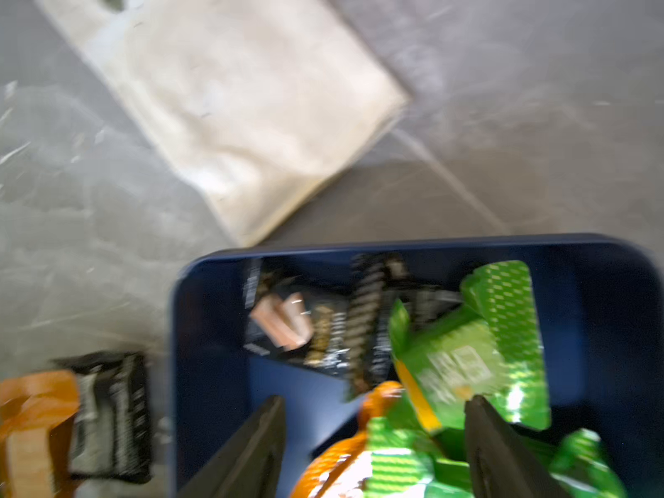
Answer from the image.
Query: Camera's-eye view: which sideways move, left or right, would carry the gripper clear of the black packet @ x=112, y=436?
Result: right
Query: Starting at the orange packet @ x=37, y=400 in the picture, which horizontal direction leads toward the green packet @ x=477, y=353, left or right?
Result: right
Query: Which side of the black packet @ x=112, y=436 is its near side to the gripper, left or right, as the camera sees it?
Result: right
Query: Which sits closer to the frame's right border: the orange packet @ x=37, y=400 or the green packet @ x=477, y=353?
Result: the green packet
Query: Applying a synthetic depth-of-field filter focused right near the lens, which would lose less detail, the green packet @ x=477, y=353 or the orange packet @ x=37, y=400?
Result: the green packet
